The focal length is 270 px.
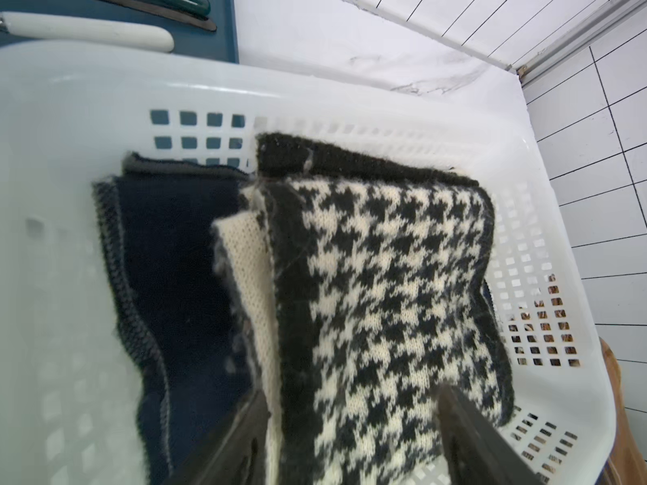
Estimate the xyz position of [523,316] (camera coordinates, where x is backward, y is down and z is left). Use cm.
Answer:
(-26.2, 6.9, -20.1)

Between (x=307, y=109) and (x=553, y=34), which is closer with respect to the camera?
(x=307, y=109)

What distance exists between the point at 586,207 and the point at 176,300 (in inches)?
26.75

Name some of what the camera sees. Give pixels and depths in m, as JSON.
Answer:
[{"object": "dark-blue cloth", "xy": [179, 251], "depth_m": 0.143}, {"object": "folded black-and-white houndstooth scarf", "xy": [385, 273], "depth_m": 0.164}]

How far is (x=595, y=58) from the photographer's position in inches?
18.11

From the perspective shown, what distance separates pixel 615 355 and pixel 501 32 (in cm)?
58.2

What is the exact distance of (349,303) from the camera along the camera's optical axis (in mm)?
147

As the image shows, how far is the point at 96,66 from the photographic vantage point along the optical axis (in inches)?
3.95

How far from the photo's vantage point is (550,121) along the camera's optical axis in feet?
1.73

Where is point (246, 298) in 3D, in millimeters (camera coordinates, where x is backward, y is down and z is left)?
(-113, 22, 31)

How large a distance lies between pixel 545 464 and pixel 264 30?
1.338 feet

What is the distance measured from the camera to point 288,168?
0.14 metres

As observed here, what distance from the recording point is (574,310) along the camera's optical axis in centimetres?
23.3

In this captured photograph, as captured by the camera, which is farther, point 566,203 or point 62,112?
point 566,203

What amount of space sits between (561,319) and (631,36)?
520mm

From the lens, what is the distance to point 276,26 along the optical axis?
0.845 feet

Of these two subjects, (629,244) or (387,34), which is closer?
(387,34)

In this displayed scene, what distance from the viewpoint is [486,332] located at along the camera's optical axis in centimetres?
21.0
